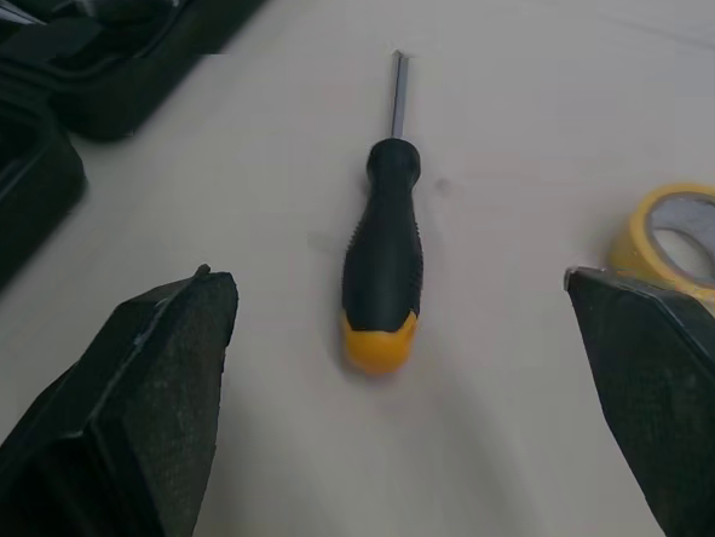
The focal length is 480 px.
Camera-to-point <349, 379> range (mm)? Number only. 152
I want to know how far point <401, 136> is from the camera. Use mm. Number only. 205
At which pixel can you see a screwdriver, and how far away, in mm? <382, 265>, 151mm
